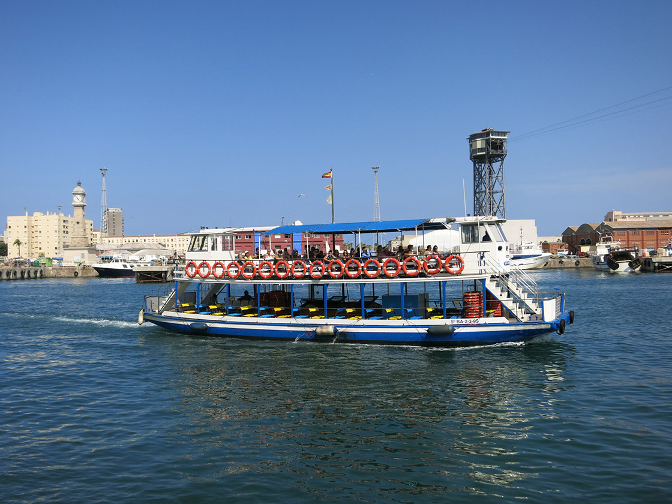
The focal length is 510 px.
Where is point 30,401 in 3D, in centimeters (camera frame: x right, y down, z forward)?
(-1050, 514, 1739)

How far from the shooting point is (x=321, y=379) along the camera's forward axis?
62.5 ft

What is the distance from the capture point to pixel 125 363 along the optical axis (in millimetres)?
22828

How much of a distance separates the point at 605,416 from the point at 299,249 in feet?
93.2

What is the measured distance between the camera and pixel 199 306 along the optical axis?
29391mm

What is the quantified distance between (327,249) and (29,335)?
63.8 ft

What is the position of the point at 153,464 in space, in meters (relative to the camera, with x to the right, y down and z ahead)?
(-4.36, 5.09, 12.12)

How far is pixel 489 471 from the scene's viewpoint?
11.4 metres

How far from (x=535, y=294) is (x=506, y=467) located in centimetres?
1368

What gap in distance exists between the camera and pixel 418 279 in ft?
76.8

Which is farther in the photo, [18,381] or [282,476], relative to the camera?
[18,381]

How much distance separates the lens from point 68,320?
122ft

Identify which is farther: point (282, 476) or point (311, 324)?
point (311, 324)

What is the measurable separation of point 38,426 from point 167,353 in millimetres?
9806

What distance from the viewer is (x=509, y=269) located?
2364 centimetres

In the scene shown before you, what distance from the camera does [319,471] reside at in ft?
38.0

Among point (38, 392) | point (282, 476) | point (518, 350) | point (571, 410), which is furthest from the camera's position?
point (518, 350)

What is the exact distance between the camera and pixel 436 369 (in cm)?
1998

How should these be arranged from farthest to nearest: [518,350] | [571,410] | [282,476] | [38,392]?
[518,350] > [38,392] > [571,410] > [282,476]

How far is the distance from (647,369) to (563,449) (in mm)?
9733

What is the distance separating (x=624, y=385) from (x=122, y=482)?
1605 cm

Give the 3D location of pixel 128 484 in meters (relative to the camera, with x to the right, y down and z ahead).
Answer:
(-4.59, 5.13, 11.17)

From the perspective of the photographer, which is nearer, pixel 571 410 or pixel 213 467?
pixel 213 467
